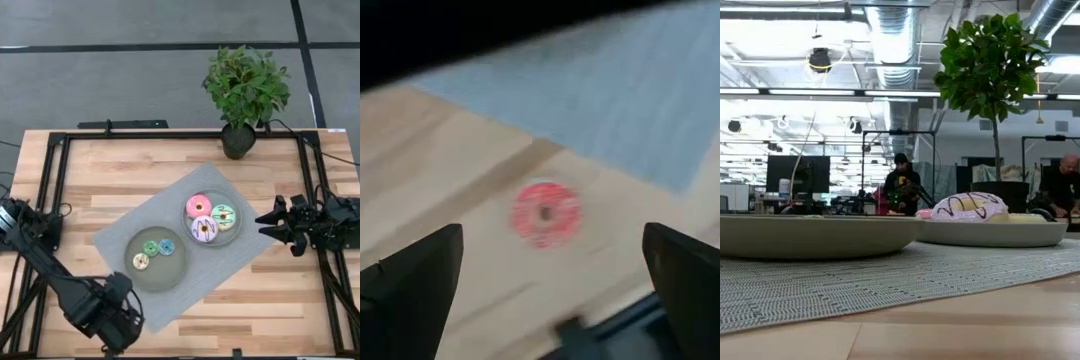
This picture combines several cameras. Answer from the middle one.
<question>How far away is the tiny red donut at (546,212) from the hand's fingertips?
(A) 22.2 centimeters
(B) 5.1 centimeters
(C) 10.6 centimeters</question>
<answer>(C) 10.6 centimeters</answer>
